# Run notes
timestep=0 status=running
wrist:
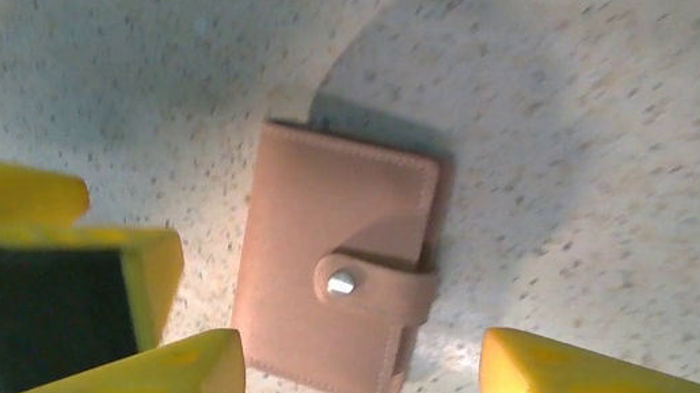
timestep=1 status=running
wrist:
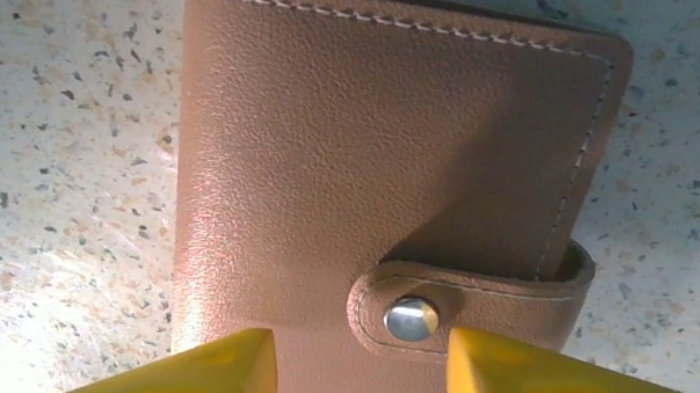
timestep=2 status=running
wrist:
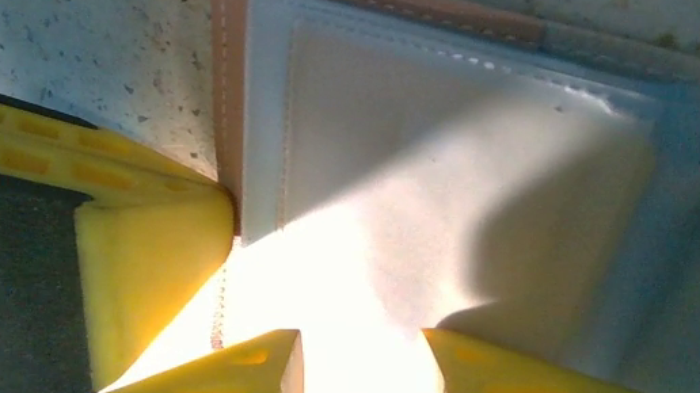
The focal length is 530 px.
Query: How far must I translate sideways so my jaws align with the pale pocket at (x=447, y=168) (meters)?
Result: That's 0.012 metres to the right.
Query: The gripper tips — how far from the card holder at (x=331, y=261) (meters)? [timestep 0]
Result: The fingertips are 0.108 metres from the card holder at (x=331, y=261).
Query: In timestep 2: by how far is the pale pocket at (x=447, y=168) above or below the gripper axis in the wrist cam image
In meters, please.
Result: Estimate: 0.036 metres up.
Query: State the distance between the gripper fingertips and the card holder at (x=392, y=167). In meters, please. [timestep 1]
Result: 0.034 metres.
